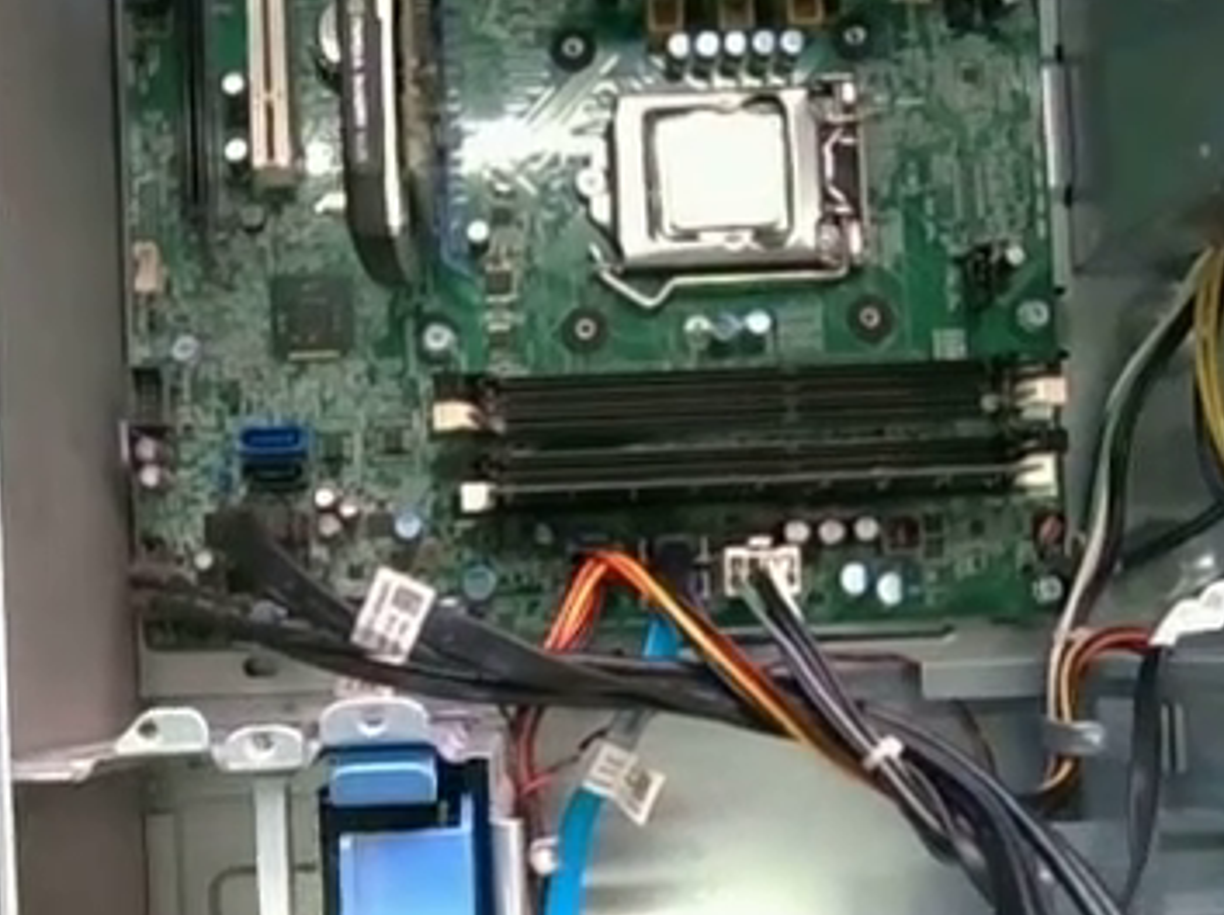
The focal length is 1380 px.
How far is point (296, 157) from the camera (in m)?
0.35
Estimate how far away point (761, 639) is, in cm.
33.4
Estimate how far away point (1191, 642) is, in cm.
34.6
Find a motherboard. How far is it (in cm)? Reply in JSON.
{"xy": [587, 147], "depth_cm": 36.1}
